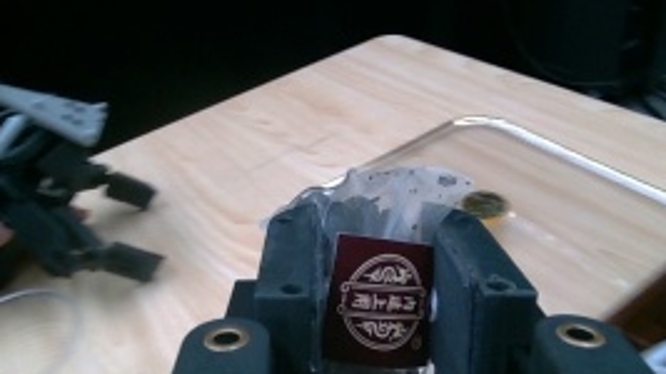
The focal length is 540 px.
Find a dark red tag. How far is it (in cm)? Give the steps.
Pixel: (377, 315)
Endpoints: (373, 366), (387, 239)
Size in pixels = √((387 - 373)² + (366 - 239)²) = 128 px
Real size ≈ 2.2 cm
Depth = focal length × real size / size in pixels = 540 × 2.2 / 128 = 9.3 cm
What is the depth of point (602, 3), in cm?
147.9
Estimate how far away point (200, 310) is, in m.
0.374
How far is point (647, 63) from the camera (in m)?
1.581
